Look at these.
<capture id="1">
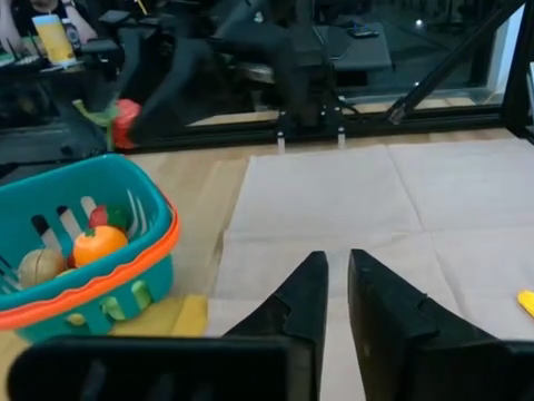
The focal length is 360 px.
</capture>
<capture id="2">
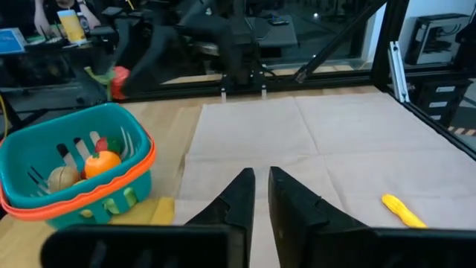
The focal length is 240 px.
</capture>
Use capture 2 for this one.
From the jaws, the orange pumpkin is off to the left as seen in the photo.
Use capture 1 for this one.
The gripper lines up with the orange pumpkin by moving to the left.
